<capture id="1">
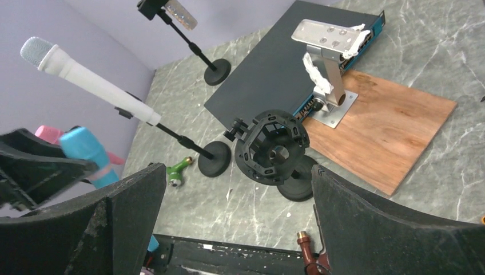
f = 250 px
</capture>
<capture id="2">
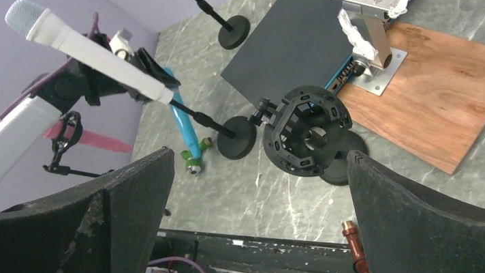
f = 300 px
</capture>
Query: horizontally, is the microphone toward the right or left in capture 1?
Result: Left
